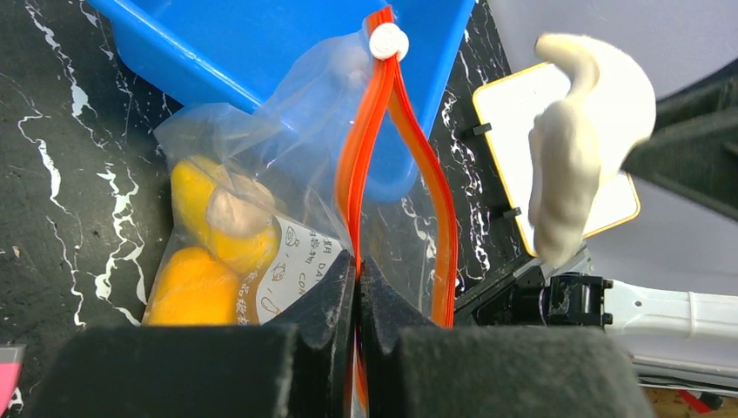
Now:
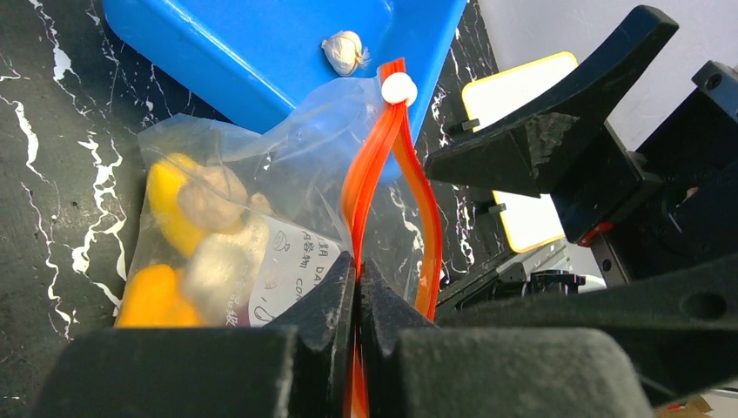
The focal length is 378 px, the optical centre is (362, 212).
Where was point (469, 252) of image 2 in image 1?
[484, 257]
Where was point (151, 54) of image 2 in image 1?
[161, 84]
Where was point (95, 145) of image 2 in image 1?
[112, 176]
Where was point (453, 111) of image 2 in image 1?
[464, 116]
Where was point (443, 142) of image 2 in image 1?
[454, 148]
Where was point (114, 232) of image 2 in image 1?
[133, 258]
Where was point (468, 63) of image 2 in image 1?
[479, 65]
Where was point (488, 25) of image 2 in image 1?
[499, 25]
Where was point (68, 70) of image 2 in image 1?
[85, 105]
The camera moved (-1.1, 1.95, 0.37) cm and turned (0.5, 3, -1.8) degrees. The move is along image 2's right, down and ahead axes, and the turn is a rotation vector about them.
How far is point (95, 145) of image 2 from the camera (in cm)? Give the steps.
In image 1: (112, 176)
Lens distortion: small
Corrected for the turn = (112, 176) rotated by (-0.5, -3, 1.8) degrees = (84, 170)
Parallax in y = 170 - 145 = 25 px
Pixels from centre = 170 - 212 = -42 px
Depth = (focal length × move down - pixels from centre × move ahead) / parallax = (378 × 1.95 - (-42) × 0.37) / 25 = (737.1 - (-15.54)) / 25 = 752.64 / 25 = 30.1 cm
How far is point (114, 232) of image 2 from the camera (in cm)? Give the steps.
In image 1: (133, 258)
Lens distortion: small
Corrected for the turn = (133, 258) rotated by (-0.5, -3, 1.8) degrees = (103, 255)
Parallax in y = 255 - 232 = 23 px
Pixels from centre = 255 - 212 = 43 px
Depth = (focal length × move down - pixels from centre × move ahead) / parallax = (378 × 1.95 - 43 × 0.37) / 23 = (737.1 - 15.91) / 23 = 721.19 / 23 = 31.4 cm
